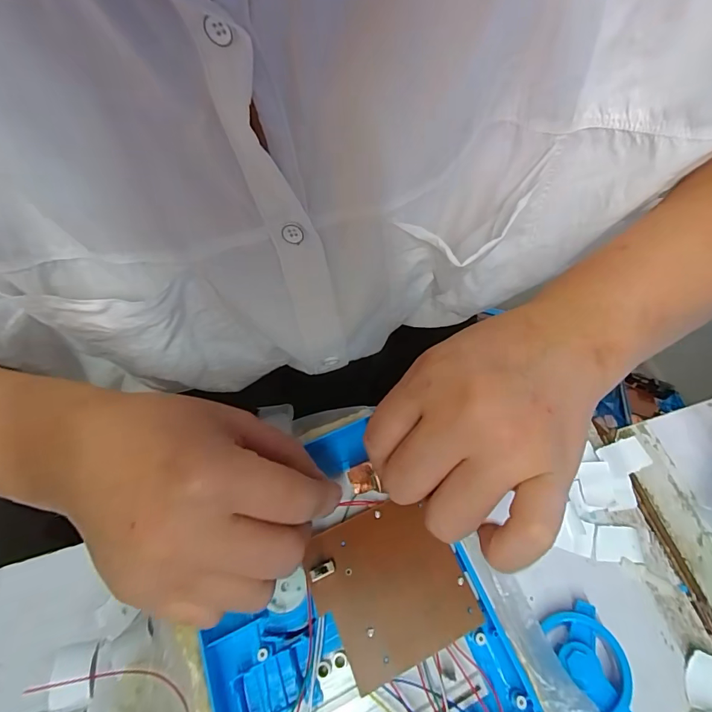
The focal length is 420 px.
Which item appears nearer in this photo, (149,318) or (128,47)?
(128,47)

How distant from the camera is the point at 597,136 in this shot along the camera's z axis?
0.724 feet

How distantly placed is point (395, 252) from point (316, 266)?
4.4cm

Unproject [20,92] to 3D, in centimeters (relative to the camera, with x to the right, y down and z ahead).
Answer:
(-12.1, -9.6, 16.1)

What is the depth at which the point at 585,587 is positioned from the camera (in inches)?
9.59

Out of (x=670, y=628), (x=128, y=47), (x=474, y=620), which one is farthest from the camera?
(x=670, y=628)

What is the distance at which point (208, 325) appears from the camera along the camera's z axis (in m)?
0.242

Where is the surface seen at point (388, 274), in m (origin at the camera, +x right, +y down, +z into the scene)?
(0.020, -0.048, 0.238)

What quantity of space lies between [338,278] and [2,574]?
26.5 cm

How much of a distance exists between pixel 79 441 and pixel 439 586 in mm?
182

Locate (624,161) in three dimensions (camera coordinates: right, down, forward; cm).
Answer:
(15.2, -10.9, 21.7)

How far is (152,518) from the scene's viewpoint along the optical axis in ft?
0.546

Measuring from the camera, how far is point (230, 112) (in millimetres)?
180

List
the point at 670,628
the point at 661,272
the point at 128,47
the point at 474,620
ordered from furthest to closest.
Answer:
the point at 670,628, the point at 474,620, the point at 661,272, the point at 128,47

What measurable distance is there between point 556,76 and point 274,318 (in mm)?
188

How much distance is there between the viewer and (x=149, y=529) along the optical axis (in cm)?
16.6

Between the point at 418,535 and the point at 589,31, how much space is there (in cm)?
26.1

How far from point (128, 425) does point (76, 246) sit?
3.67 inches

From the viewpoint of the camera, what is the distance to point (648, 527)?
0.254 metres

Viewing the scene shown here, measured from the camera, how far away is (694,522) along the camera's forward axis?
243mm

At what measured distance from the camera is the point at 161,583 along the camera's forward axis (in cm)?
16.9

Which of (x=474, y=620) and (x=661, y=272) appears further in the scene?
(x=474, y=620)
